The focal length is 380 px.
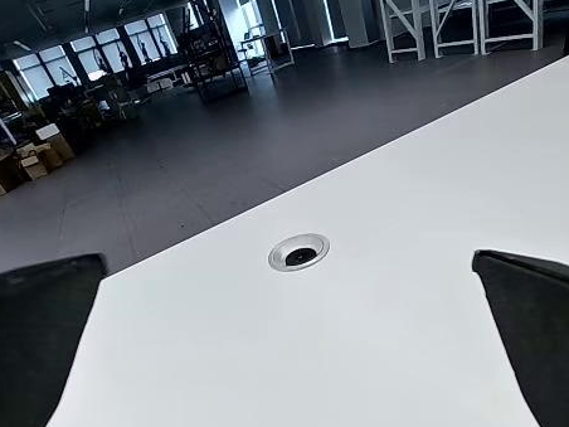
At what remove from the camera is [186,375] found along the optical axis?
0.900 feet

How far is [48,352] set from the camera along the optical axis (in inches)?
3.05

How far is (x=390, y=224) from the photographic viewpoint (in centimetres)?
36.5

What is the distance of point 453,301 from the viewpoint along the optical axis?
10.06 inches

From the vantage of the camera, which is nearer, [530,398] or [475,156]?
[530,398]

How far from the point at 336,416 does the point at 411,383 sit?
1.90 inches

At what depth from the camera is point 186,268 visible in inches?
16.01

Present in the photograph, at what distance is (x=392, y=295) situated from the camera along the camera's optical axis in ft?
0.92

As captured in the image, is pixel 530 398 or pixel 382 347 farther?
pixel 382 347

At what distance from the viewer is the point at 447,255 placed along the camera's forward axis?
0.30 meters

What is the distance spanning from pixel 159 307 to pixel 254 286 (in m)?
0.09

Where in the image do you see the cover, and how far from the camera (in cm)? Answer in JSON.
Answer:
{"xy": [300, 253], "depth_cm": 37.0}

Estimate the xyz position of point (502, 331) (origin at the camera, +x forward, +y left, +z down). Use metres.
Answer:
(0.080, -0.049, 0.027)

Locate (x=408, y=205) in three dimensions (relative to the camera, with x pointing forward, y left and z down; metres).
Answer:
(0.386, -0.128, -0.008)

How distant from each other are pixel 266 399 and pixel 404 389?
8.8 cm

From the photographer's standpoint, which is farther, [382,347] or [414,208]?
[414,208]

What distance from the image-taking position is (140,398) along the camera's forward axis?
269 millimetres

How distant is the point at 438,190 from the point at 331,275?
0.16 meters
